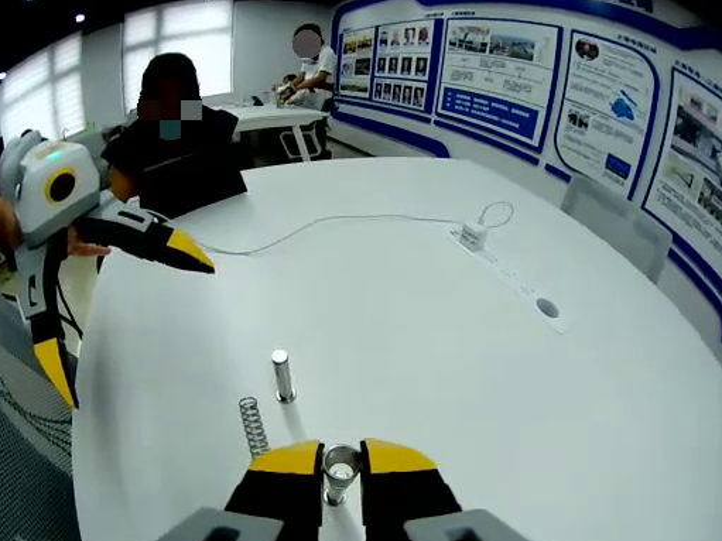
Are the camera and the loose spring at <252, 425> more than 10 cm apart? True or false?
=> true
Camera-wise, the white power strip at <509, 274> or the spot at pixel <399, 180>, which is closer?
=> the white power strip at <509, 274>
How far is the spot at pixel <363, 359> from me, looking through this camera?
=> 27.5 cm
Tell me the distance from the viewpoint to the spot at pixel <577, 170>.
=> 156.5 cm
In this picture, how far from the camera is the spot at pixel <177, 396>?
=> 21.1 cm
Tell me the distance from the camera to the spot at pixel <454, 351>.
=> 29.4 cm
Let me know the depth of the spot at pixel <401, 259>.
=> 42.7 cm
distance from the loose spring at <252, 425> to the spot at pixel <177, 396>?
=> 8.1 cm
